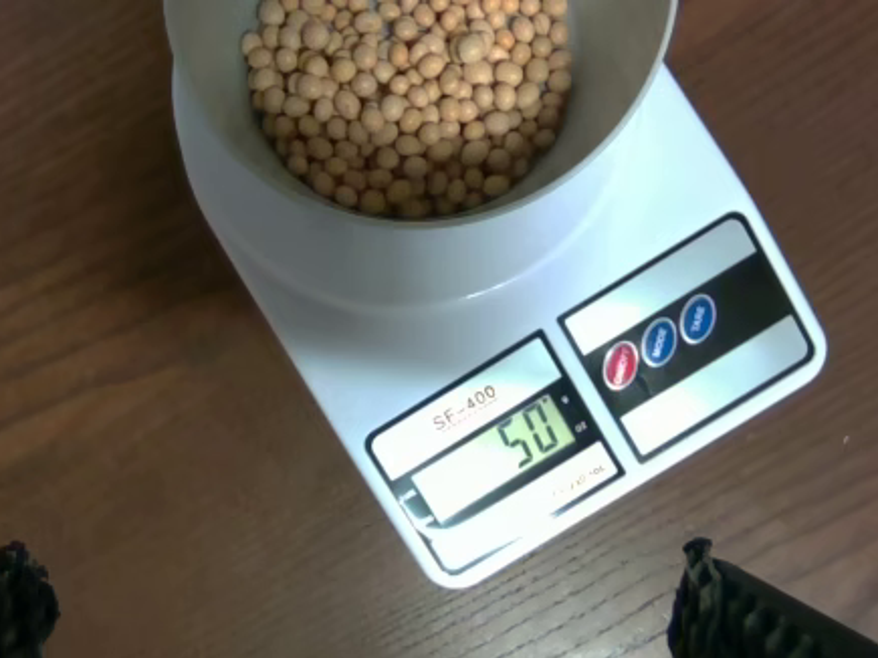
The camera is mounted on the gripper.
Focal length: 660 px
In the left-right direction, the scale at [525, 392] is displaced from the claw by 5.2 centimeters right.
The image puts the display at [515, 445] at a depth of 21.1 centimeters.
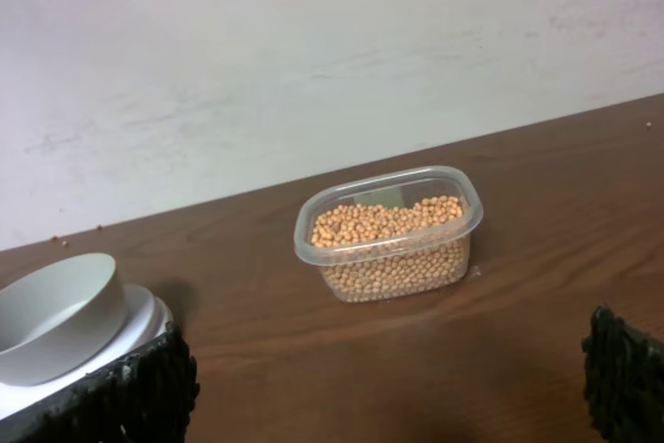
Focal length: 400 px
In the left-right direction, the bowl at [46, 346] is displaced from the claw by 23.5 centimeters left.
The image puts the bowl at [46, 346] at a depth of 27.7 centimeters.
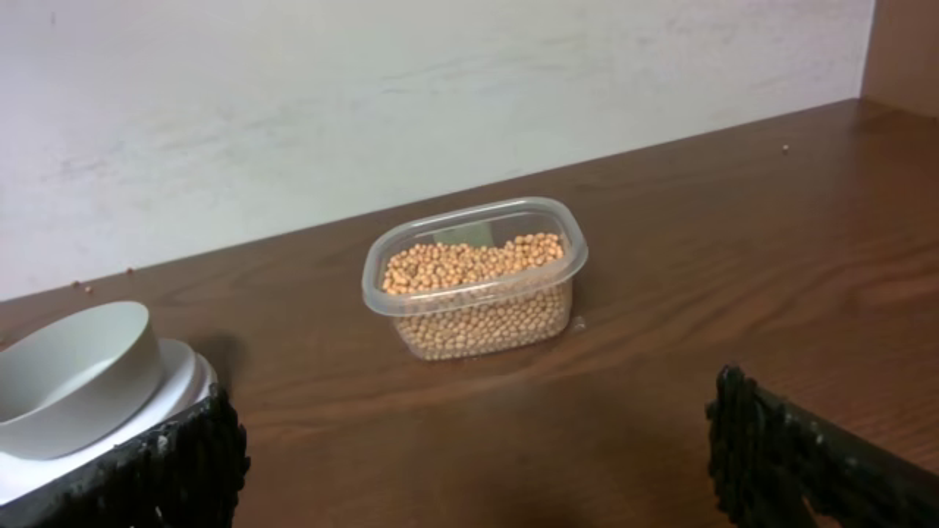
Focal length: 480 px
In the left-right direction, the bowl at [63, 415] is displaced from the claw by 23.7 centimeters left.
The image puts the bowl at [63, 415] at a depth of 27.7 centimeters.
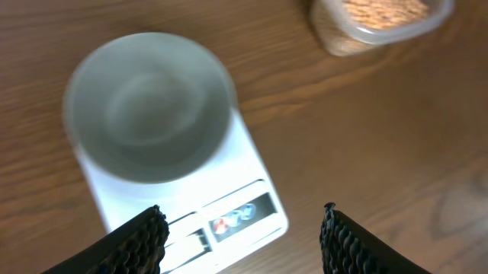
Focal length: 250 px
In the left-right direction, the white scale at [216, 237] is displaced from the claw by 2.7 centimeters left.
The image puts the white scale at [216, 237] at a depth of 23.4 centimeters.
